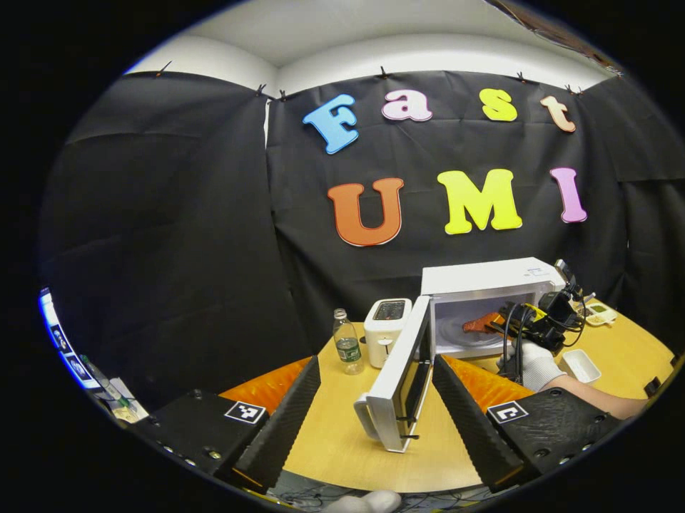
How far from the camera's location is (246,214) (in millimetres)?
802

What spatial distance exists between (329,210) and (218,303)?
590 millimetres

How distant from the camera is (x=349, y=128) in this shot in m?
0.857

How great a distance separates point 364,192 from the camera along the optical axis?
0.877 meters

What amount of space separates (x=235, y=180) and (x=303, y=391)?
0.857 m

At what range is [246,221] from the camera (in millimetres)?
803

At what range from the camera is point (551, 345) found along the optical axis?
0.218m

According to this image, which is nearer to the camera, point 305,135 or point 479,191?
point 479,191

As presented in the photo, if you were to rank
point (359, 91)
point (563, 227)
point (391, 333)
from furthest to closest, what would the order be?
point (359, 91) → point (563, 227) → point (391, 333)

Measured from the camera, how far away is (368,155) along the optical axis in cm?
85.6

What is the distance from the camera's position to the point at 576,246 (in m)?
0.608

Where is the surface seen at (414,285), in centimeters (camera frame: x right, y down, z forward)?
(28.2, 13.1, 86.4)

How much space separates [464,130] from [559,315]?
2.959 ft

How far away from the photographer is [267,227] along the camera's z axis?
2.854ft

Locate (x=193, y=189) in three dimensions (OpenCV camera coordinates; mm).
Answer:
(-524, -253, 629)

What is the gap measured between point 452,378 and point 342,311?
448 millimetres

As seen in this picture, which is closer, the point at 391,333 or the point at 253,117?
the point at 391,333

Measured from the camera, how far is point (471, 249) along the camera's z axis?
802 millimetres

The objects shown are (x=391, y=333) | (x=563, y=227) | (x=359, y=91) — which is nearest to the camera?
(x=391, y=333)

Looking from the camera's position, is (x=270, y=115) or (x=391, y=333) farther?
(x=270, y=115)

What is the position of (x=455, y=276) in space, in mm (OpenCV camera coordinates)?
(305, 61, 562)

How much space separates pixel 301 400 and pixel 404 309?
54.8cm

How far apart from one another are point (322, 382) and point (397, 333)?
256 mm
